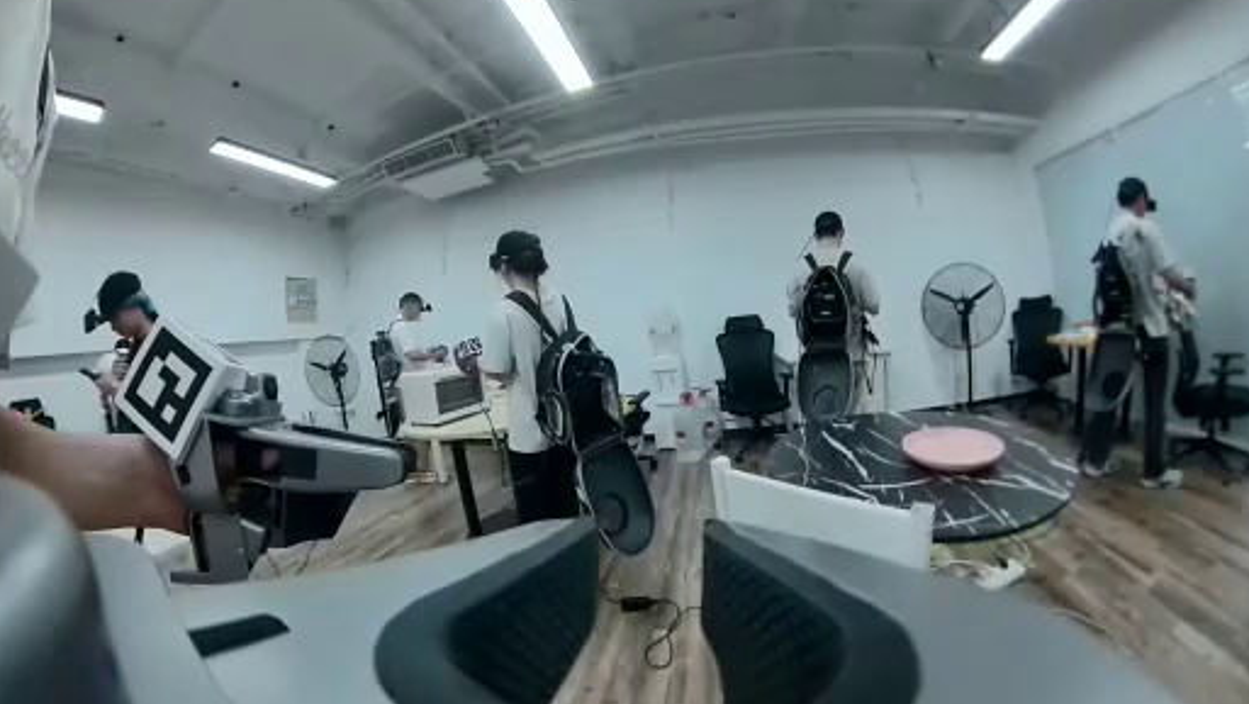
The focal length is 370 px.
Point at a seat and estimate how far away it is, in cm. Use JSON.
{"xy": [753, 390], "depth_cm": 306.9}
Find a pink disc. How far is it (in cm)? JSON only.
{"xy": [955, 451], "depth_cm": 70.8}
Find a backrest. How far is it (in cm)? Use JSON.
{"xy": [885, 532], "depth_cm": 38.3}
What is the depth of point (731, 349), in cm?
312.5
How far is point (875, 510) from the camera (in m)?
0.394
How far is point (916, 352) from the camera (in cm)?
298.4
